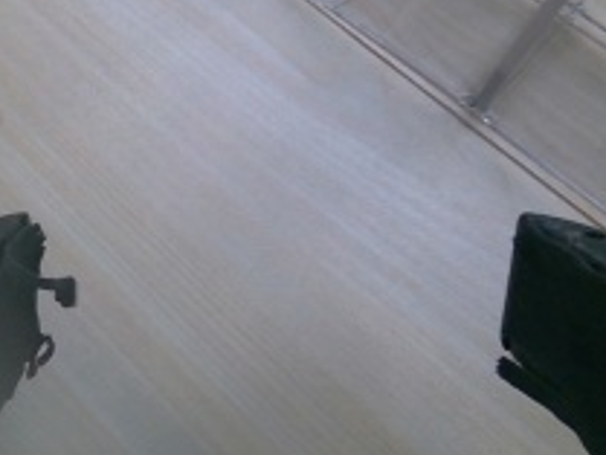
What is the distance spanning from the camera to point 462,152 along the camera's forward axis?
0.20 metres

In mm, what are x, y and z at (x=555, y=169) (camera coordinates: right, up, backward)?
(73, 17, -197)

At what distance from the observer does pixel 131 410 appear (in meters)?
0.19

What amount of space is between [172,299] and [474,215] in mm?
94

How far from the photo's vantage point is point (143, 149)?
0.20m

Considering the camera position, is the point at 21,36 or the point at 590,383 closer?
the point at 590,383

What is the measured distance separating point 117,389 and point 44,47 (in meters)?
0.12

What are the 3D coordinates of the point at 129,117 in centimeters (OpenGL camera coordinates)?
(-5.8, 3.7, -20.3)

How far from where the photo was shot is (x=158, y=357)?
0.19m

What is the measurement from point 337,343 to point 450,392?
3.4 centimetres

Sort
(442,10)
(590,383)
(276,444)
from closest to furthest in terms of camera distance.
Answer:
(590,383) → (276,444) → (442,10)

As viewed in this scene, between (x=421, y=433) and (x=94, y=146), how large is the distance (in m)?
0.13

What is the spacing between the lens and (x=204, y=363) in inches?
7.48

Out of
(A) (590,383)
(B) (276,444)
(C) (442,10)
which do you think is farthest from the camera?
(C) (442,10)

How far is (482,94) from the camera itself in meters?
0.20

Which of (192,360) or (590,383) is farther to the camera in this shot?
(192,360)

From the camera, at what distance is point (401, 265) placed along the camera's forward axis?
0.635 feet

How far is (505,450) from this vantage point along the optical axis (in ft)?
0.61

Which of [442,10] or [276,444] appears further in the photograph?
[442,10]

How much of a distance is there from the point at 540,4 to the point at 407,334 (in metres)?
0.11

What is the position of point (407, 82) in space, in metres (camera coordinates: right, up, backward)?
(0.032, 0.046, -0.203)

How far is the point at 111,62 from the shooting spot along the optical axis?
8.12 inches
